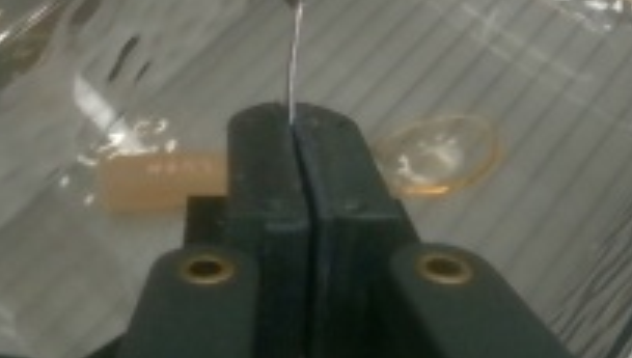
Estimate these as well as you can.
Question: Need the closer of the point at (x=452, y=203) and the point at (x=309, y=259) to the camera.
Answer: point at (x=309, y=259)

Question: Less than 15 centimetres between the lens and the point at (x=421, y=138)? (Y/N)
Answer: N.

Question: distance from the point at (x=421, y=138) to the point at (x=309, y=259)? Answer in centimetres. Roughly is fine. Number only.
Answer: 17

